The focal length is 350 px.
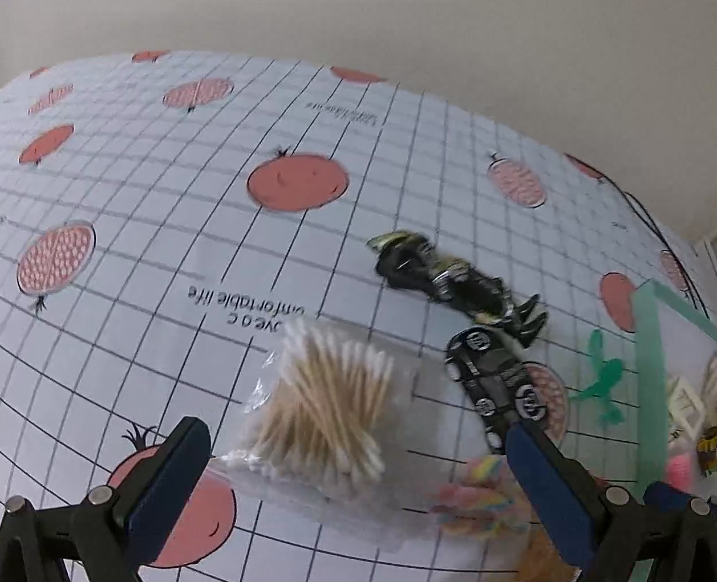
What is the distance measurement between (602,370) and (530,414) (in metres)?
0.102

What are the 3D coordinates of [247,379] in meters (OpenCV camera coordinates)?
(-0.054, 0.043, 0.162)

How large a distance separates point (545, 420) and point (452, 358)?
6.0 cm

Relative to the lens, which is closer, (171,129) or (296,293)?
(296,293)

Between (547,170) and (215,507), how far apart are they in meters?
0.402

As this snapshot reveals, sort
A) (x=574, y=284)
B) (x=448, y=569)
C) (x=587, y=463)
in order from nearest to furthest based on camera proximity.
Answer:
(x=448, y=569), (x=587, y=463), (x=574, y=284)

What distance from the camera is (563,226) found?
0.908 feet

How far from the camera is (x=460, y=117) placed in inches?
13.16

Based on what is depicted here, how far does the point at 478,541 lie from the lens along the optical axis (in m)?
0.137

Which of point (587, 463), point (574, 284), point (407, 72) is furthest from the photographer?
point (407, 72)

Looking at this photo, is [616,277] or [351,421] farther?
[616,277]

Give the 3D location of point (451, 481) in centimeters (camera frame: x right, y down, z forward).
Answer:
(4.7, 9.4, 15.3)

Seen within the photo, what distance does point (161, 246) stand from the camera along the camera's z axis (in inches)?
7.51

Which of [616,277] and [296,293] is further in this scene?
[616,277]

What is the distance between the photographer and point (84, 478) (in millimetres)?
116

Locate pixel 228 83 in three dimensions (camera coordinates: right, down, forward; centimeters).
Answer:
(-13.3, -21.9, 30.1)

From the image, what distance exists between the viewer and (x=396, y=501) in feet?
0.472

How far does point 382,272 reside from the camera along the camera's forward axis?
0.658ft

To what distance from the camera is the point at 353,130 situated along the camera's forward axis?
0.282m

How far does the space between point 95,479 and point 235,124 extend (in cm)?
27.7

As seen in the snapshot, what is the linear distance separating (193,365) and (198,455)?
0.079 meters

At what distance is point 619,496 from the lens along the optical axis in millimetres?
57

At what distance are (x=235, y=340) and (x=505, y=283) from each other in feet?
0.573
